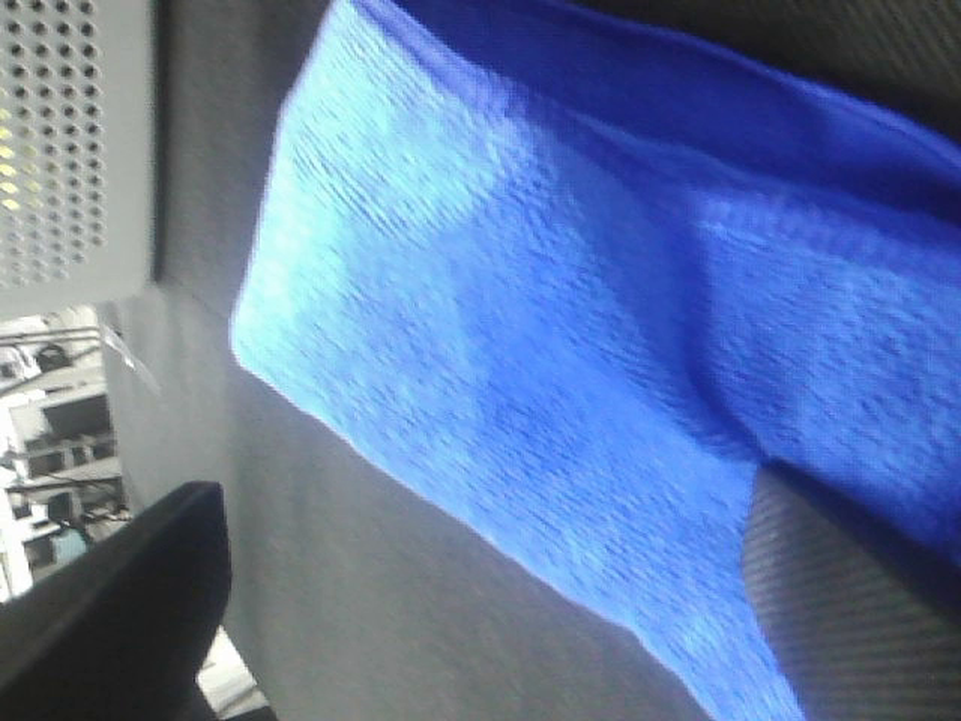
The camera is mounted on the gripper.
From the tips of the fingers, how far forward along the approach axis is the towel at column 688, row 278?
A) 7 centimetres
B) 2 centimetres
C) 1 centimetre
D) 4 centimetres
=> B
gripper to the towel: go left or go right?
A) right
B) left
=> A
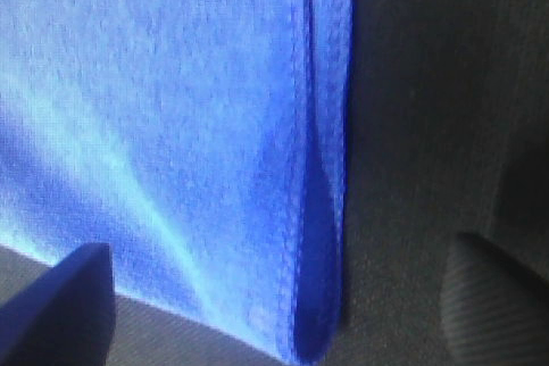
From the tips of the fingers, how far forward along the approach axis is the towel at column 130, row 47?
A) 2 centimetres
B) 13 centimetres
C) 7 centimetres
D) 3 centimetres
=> C
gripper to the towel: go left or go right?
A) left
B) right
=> A
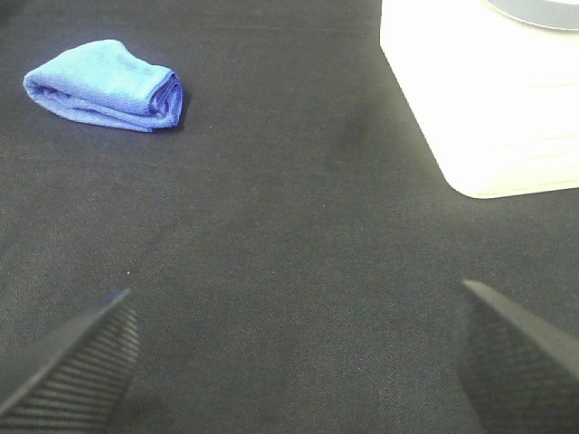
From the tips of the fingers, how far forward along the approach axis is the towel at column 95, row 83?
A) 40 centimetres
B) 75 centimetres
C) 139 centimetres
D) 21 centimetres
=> A
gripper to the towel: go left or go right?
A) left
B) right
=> A
